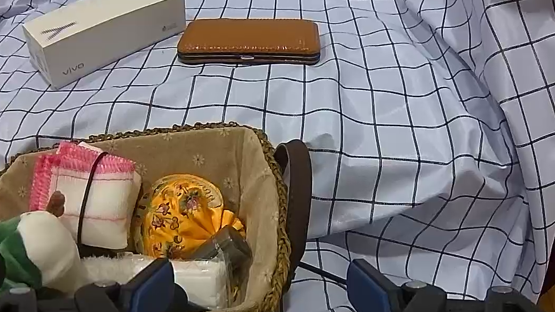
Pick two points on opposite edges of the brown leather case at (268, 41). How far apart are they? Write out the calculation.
True size ≈ 15.2 cm
Endpoints: (178, 41), (320, 42)
Size in pixels = √((320 - 178)² + (42 - 41)²) = 142 px
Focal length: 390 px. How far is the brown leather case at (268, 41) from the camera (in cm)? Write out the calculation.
Depth = focal length · true size / size in pixels = 390 · 15.2 / 142 = 41.7 cm
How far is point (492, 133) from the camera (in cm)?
31.6
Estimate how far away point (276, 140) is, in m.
0.328
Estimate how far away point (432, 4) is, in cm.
41.9
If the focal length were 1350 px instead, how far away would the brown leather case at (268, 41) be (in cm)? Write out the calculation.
Depth = focal length · true size / size in pixels = 1350 · 15.2 / 142 = 144.5 cm
